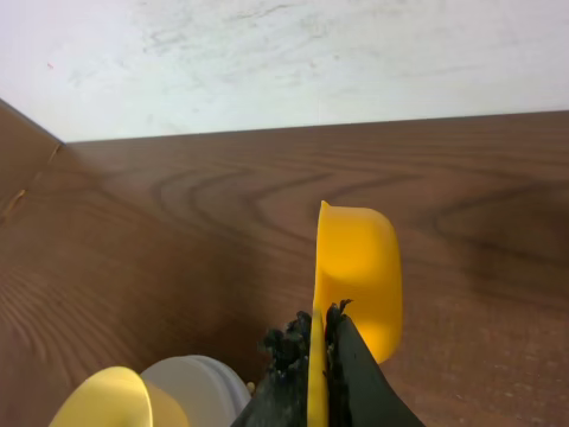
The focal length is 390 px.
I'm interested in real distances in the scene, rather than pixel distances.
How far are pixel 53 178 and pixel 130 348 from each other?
0.563 m

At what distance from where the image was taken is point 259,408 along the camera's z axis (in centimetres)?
6.2

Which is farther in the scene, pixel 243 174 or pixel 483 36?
pixel 243 174

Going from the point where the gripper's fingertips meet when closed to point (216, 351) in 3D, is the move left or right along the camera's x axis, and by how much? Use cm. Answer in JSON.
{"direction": "left", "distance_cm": 6.5}

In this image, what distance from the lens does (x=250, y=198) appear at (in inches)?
16.82

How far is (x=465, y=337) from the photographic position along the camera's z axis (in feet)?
0.769

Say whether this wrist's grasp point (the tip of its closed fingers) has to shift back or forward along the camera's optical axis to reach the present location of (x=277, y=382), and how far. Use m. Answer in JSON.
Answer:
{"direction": "back", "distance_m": 0.025}

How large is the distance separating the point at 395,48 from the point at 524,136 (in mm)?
121

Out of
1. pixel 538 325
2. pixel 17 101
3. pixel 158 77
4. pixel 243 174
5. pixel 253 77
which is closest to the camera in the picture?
pixel 538 325

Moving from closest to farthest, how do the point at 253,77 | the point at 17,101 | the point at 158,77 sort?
1. the point at 253,77
2. the point at 158,77
3. the point at 17,101

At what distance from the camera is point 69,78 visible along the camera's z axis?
0.605 m

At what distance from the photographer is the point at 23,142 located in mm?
870

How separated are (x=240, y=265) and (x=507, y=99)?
0.905 ft

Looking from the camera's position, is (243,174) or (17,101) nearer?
(243,174)

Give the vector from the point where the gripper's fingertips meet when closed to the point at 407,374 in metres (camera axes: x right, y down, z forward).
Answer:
(0.073, 0.069, 0.147)

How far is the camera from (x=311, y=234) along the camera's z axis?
1.149 feet

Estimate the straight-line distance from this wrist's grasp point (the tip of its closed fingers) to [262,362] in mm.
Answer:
230

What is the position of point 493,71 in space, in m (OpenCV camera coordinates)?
(0.157, -0.106, 0.276)

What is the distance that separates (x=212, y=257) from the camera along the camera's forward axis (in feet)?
1.344

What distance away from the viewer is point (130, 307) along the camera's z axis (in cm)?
44.2

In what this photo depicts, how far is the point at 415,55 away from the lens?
0.295 metres

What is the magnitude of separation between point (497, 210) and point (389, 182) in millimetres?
94

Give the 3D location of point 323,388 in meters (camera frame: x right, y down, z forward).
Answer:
(0.007, 0.030, 0.067)

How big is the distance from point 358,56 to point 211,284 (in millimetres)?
253

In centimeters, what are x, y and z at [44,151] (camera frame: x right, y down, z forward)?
(-54.0, -14.1, 90.0)

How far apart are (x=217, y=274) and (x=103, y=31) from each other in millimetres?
313
